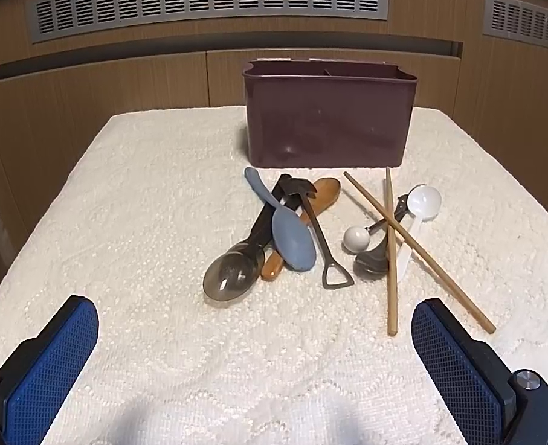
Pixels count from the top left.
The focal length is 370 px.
The point at (402,296): more than 50 cm from the lens or not? no
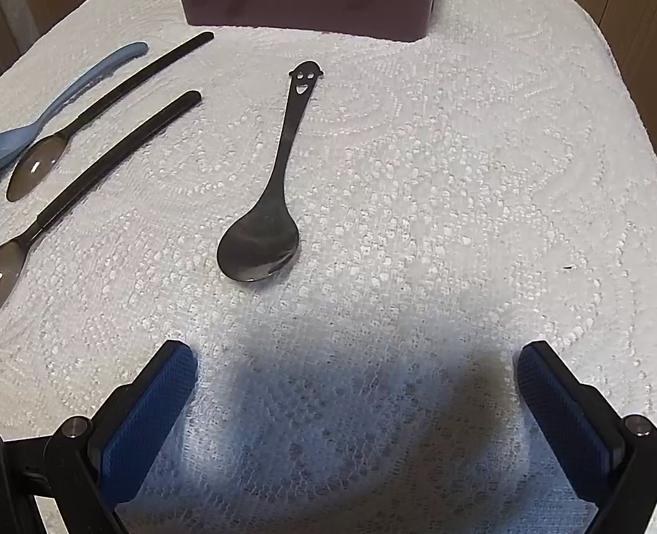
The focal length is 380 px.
The point at (35,270): more than 29 cm from the lens or not? no
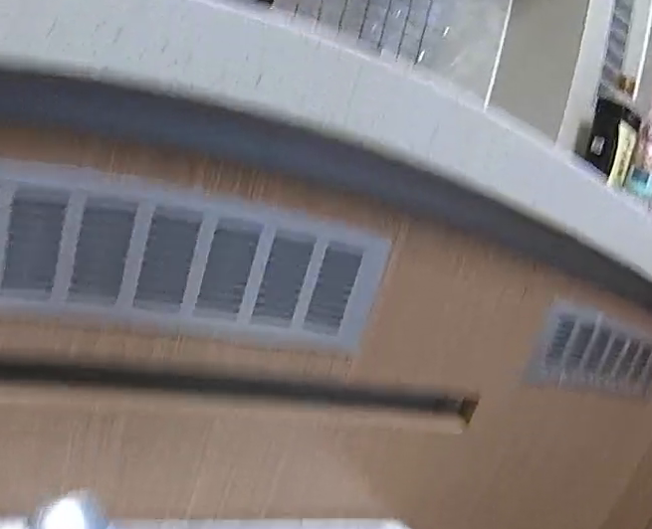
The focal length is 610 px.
The point at (90,432): more than 20 cm from the lens or not? yes
